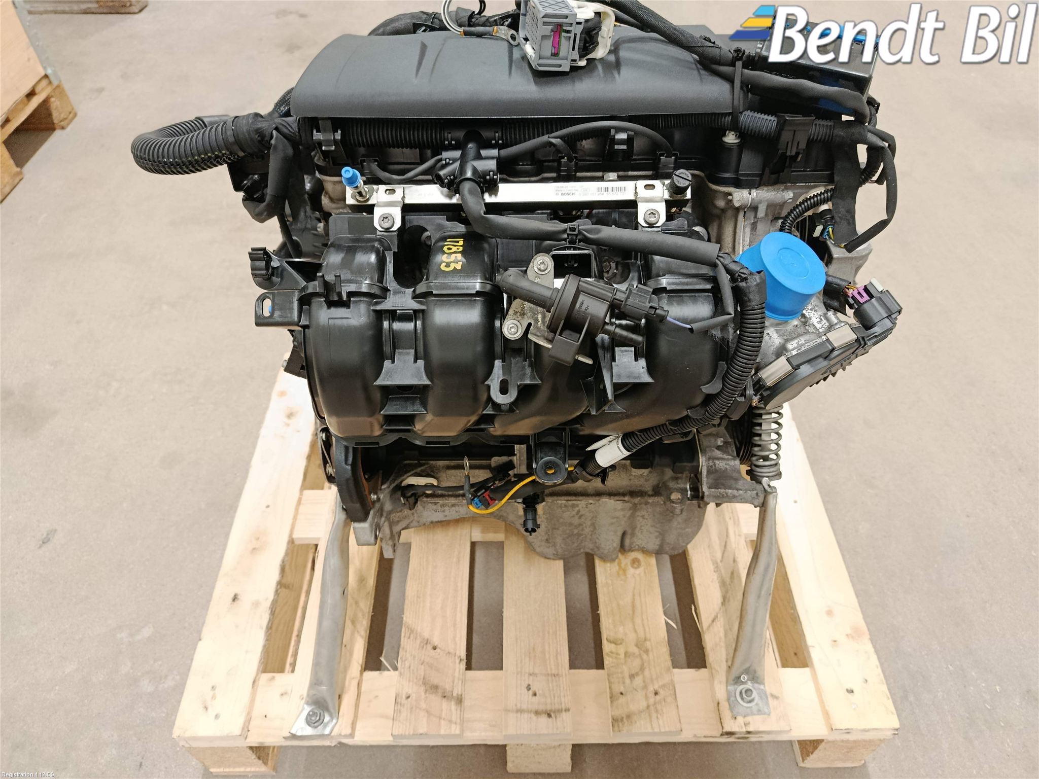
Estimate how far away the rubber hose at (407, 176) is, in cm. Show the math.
Opposite edges: (363, 165), (442, 161)
True size: about 6.0 cm
Apparent size = sqrt((442 - 363)^2 + (165 - 161)^2) = 79 px
Focal length: about 720 px
Depth = focal length * true size / apparent size = 720 * 6.0 / 79 = 54.7 cm
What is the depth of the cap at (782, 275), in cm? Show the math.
Opposite edges: (750, 247), (799, 315)
True size: about 7.0 cm
Apparent size = sqrt((799 - 750)^2 + (315 - 247)^2) = 84 px
Depth = focal length * true size / apparent size = 720 * 7.0 / 84 = 60.0 cm
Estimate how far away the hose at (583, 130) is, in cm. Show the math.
Opposite edges: (499, 151), (669, 143)
True size: about 13.2 cm
Apparent size = sqrt((669 - 499)^2 + (151 - 143)^2) = 170 px
Depth = focal length * true size / apparent size = 720 * 13.2 / 170 = 55.9 cm
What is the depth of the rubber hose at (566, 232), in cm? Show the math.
Opposite edges: (460, 200), (714, 265)
True size: about 20.0 cm
Apparent size = sqrt((714 - 460)^2 + (265 - 200)^2) = 262 px
Depth = focal length * true size / apparent size = 720 * 20.0 / 262 = 55.0 cm
